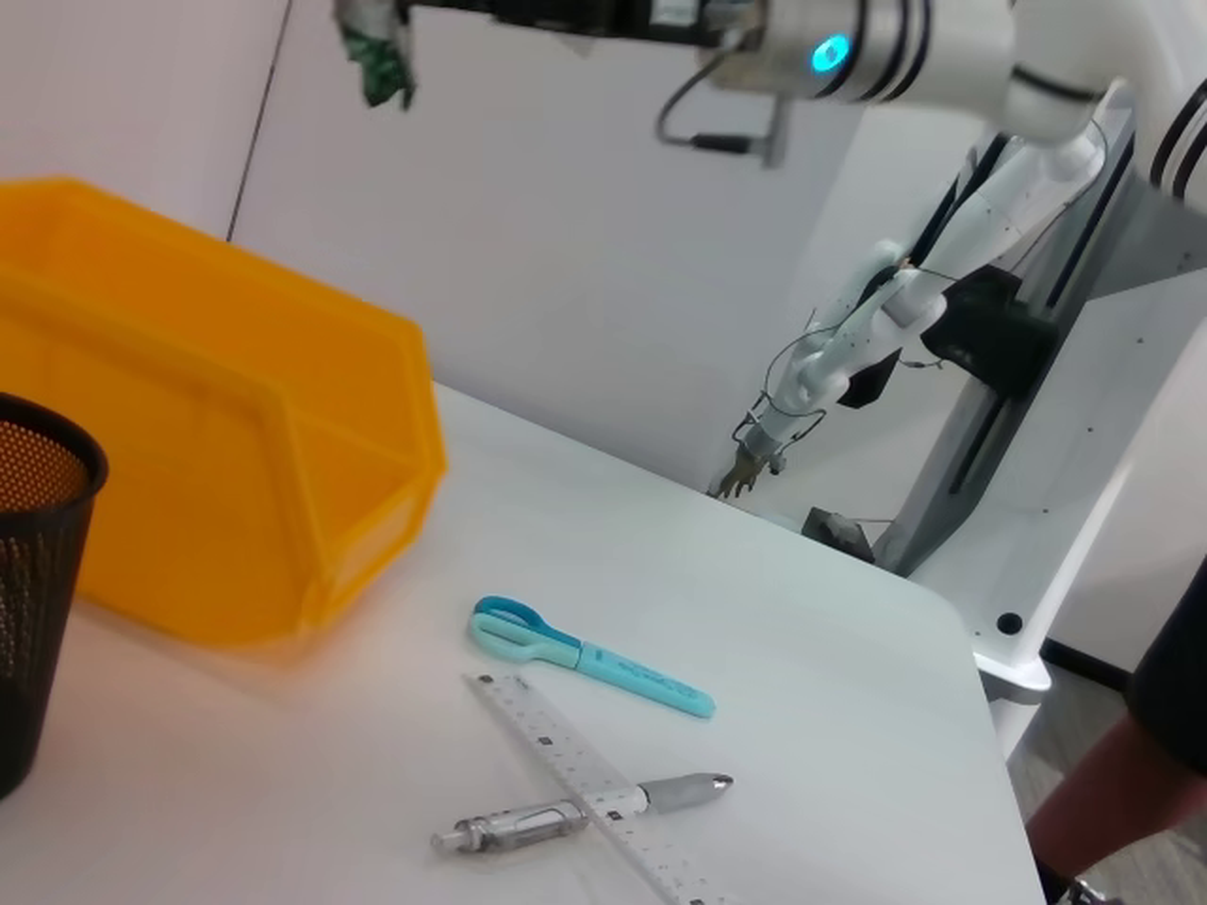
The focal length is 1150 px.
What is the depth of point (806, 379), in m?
2.165
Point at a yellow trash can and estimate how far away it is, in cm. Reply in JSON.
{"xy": [246, 474], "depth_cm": 41.5}
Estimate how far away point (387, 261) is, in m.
0.866
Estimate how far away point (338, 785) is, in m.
0.413
